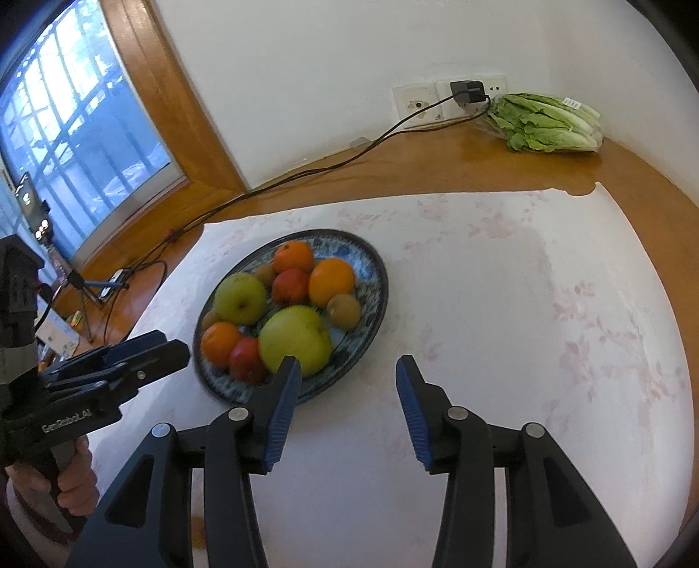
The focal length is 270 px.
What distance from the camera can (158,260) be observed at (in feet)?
1.45

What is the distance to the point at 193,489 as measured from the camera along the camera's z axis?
0.446ft

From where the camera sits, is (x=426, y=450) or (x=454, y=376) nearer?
(x=426, y=450)

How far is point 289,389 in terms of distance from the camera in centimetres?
9.6

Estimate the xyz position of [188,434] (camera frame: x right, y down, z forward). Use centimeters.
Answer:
(-5.3, 4.6, 6.8)

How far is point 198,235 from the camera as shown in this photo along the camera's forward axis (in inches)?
16.96

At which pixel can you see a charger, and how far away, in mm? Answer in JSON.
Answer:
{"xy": [468, 92], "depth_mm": 338}

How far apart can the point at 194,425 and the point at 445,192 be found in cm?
34.1

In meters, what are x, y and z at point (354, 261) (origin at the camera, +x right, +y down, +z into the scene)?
(0.003, -0.026, 0.223)

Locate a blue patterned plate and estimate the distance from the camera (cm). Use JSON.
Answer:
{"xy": [371, 262], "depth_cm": 20.6}

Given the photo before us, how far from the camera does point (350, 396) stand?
0.16m

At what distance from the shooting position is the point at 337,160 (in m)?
0.44

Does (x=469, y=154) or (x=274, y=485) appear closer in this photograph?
(x=274, y=485)

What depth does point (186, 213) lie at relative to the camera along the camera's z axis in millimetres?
468

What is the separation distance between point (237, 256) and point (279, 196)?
156 millimetres

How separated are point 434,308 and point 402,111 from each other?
43.0 centimetres

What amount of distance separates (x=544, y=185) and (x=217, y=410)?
0.40 meters

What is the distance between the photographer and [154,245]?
495mm
